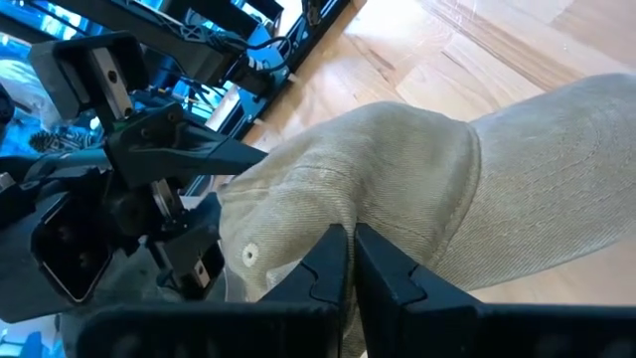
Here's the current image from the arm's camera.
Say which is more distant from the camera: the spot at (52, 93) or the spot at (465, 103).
Farther: the spot at (465, 103)
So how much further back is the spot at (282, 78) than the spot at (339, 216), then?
It's 45.5 centimetres deeper.
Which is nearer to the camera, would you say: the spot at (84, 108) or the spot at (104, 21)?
The spot at (84, 108), I think.
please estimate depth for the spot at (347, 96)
46.9 centimetres, roughly.
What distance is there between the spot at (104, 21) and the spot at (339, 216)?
I'd say 45.9 centimetres.
